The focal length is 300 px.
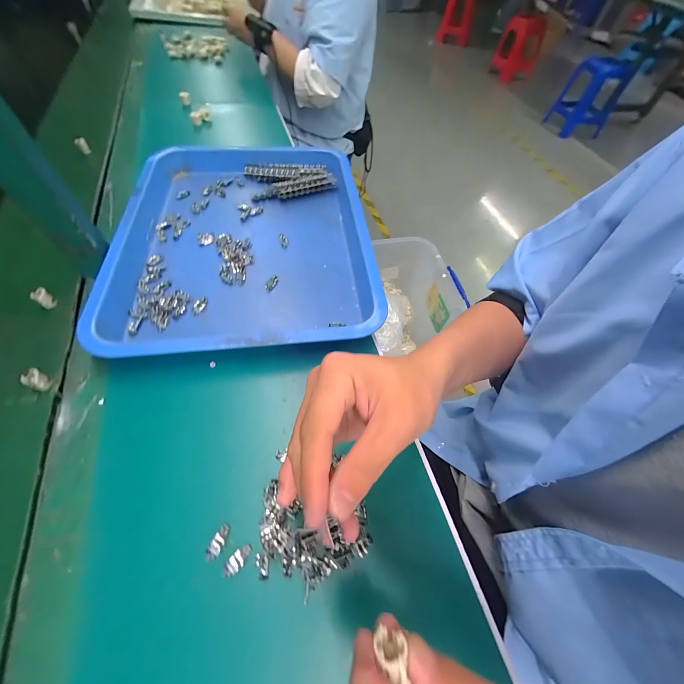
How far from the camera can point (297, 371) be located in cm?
38.4

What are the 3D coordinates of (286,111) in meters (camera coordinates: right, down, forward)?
(-0.185, -0.769, 0.994)

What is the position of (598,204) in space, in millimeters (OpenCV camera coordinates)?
(236, -126, 270)

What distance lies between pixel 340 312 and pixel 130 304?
0.866ft

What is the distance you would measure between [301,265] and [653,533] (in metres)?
0.42

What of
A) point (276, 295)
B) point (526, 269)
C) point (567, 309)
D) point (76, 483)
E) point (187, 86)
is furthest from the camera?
point (187, 86)

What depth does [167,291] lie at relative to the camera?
39.1cm

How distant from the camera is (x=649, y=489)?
17.5 cm

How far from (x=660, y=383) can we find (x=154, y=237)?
572 millimetres

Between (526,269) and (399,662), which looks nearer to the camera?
(399,662)

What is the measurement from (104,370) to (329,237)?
34.5 centimetres

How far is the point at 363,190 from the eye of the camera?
1815mm

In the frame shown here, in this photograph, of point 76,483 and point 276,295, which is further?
point 276,295

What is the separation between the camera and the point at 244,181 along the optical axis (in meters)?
0.54

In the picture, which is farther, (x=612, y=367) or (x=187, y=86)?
(x=187, y=86)

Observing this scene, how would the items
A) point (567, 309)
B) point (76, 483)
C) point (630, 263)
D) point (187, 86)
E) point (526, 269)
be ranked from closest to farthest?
point (630, 263) < point (567, 309) < point (76, 483) < point (526, 269) < point (187, 86)

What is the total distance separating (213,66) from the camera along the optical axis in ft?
2.99

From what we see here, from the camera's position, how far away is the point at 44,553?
9.61 inches

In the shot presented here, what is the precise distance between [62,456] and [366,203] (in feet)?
5.90

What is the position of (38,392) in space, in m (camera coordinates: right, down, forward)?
(-0.326, 0.054, 0.324)

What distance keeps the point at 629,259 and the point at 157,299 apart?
472mm

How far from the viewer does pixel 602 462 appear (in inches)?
7.83

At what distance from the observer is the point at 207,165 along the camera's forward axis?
551 millimetres
